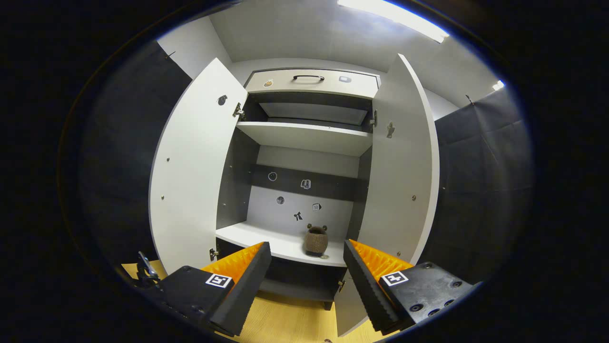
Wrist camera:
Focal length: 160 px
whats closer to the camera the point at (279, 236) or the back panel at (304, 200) The point at (279, 236).
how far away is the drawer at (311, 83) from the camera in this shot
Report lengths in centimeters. 46.2 cm.
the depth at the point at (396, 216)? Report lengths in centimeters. 22.1 cm.
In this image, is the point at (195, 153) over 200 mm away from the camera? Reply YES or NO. YES.
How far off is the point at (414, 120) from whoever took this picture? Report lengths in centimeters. 19.1 cm.
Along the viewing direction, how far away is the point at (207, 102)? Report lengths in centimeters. 30.8 cm.
